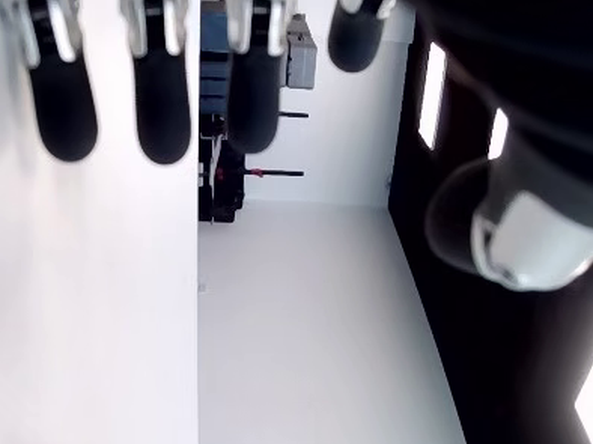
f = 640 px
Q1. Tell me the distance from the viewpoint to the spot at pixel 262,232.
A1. The camera sees the spot at pixel 262,232 at a depth of 456 cm.

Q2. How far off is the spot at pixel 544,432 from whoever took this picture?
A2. The camera is separated from the spot at pixel 544,432 by 253 cm.

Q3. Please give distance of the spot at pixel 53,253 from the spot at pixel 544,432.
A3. Between the spot at pixel 53,253 and the spot at pixel 544,432, the distance is 283 cm.

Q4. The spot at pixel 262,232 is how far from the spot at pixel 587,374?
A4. The spot at pixel 587,374 and the spot at pixel 262,232 sit about 275 cm from each other.

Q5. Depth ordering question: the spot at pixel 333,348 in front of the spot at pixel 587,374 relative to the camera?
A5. no

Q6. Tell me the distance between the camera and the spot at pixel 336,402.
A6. From where the picture was taken, the spot at pixel 336,402 is about 318 cm away.

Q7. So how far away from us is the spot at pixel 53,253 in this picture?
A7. In camera coordinates, the spot at pixel 53,253 has a depth of 14 cm.

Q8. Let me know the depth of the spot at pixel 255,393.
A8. The camera sees the spot at pixel 255,393 at a depth of 315 cm.

